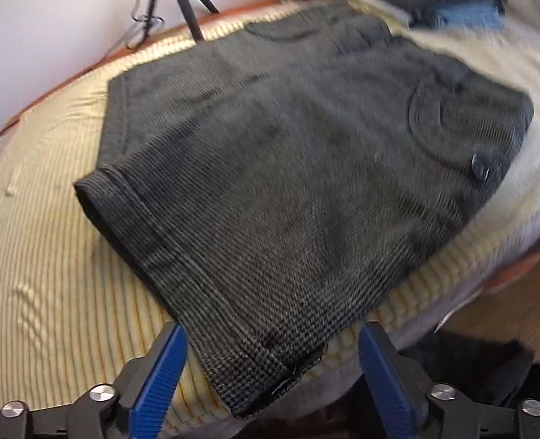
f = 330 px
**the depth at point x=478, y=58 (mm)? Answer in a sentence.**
The distance between the lens and point x=478, y=58 is 346mm.

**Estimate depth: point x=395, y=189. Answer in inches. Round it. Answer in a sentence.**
Point x=395, y=189 sits 8in from the camera.

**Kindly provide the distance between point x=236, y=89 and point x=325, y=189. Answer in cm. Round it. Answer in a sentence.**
A string stretched from point x=236, y=89 to point x=325, y=189 would measure 14cm.

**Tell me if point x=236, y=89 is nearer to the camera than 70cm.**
Yes.

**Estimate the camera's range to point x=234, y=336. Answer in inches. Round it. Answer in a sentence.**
Seen from the camera, point x=234, y=336 lies at a depth of 6in.

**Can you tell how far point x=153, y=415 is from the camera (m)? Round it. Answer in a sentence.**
Point x=153, y=415 has a depth from the camera of 0.07m.

